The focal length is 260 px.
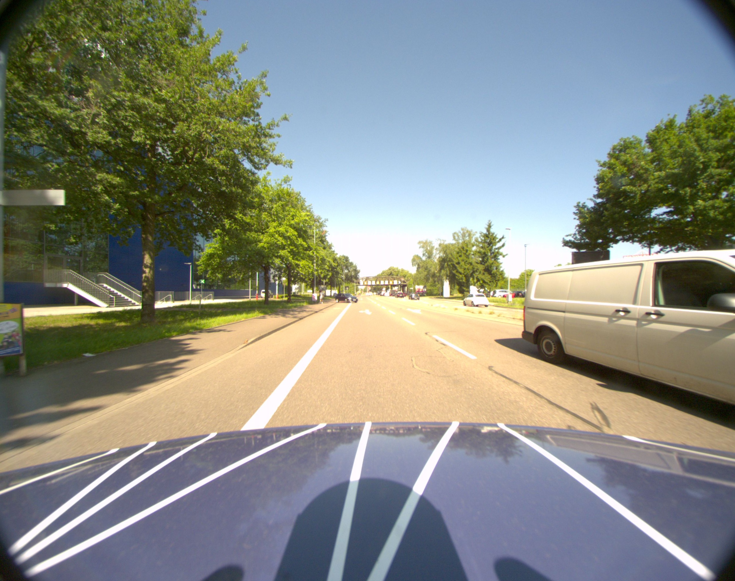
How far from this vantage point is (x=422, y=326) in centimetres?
1188

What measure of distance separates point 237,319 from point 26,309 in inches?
675

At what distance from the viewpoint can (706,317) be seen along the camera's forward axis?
9.98 feet

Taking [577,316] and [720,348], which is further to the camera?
[577,316]

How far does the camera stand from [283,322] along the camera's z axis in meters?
13.3

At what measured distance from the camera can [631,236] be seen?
1962cm

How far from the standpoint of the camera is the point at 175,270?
109 feet

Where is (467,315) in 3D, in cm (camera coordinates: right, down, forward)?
(565, 124, 1475)

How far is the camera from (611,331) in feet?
12.5

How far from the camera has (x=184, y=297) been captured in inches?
1376

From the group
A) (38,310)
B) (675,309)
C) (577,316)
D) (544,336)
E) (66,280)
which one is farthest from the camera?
(66,280)

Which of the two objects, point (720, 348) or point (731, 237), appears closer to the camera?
point (720, 348)

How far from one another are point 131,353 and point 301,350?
4.27 meters

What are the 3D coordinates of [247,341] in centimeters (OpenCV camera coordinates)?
(-396, 156, 845)

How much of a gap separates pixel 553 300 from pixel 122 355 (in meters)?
9.94

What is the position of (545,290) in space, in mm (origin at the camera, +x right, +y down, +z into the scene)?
(3580, -67, 5232)

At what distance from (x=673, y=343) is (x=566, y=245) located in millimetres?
23542

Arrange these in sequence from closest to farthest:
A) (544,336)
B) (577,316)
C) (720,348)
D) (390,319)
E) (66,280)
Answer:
1. (720,348)
2. (577,316)
3. (544,336)
4. (390,319)
5. (66,280)

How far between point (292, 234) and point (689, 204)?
89.5 ft

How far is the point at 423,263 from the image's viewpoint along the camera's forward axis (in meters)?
79.4

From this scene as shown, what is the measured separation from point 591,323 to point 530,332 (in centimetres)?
146

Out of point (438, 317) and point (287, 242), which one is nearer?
point (438, 317)

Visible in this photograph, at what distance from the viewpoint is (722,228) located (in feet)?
47.9
